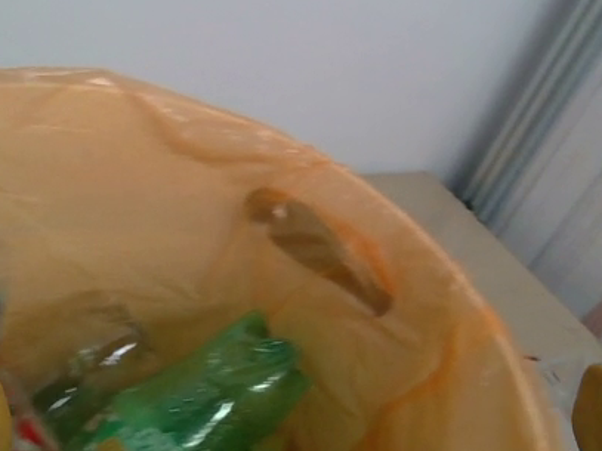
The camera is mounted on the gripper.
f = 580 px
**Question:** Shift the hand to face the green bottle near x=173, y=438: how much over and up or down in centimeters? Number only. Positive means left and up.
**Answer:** 4.8, -13.8

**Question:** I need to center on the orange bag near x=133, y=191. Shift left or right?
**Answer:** left

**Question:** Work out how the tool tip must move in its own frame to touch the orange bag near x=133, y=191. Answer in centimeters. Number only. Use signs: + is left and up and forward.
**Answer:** 7.7, -6.0, 19.1

